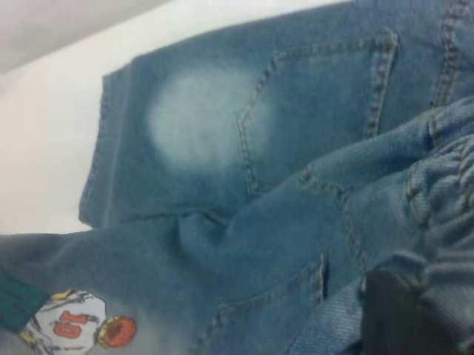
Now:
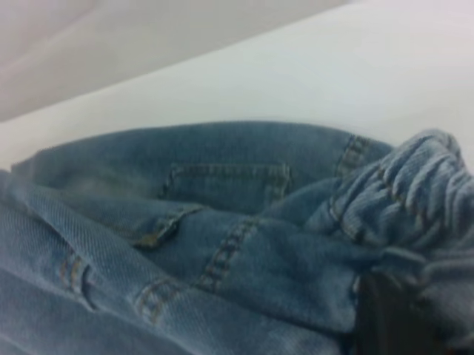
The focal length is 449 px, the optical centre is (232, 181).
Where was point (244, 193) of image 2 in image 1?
[350, 68]
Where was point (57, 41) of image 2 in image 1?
out of view
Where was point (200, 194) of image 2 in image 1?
[304, 74]
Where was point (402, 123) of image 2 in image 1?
out of view
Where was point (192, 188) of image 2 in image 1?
[297, 70]
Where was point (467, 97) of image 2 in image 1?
out of view
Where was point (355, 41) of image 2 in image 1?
out of view
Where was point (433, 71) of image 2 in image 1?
out of view
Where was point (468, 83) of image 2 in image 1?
out of view
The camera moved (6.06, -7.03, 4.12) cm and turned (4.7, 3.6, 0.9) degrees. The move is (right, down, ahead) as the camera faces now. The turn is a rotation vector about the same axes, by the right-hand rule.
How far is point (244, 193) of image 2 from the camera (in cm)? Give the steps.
Match in image 1: (350, 68)
Lens distortion: small
With the camera's turn undone = (350, 68) rotated by (-4.7, -3.6, -0.9) degrees = (317, 106)
Disparity in y = 106 − 193 = -87 px
Pixels from centre = 106 − 181 = -75 px
Depth = (focal length × move down − pixels from centre × move ahead) / disparity = (449 × (-7.03) − (-75) × 4.12) / (-87) = (-3156.47 − (-309)) / (-87) = -2847.47 / (-87) = 32.7 cm
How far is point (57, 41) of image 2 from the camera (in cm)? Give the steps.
Match in image 1: out of view, so can't triangulate
Depth by eye ≈ 48.3 cm
